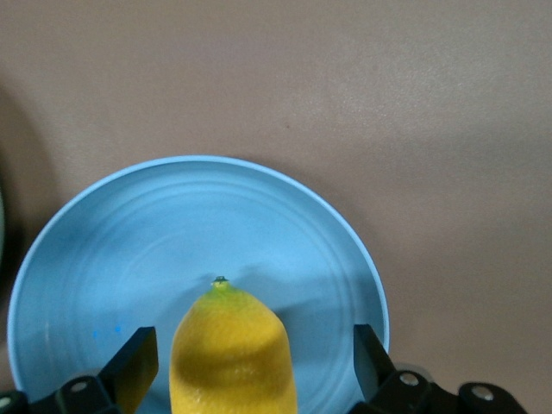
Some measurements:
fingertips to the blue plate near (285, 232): 53 mm
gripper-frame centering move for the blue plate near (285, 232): right: 15 mm; up: 44 mm
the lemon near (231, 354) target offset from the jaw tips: left: 10 mm; down: 1 mm; back: 20 mm
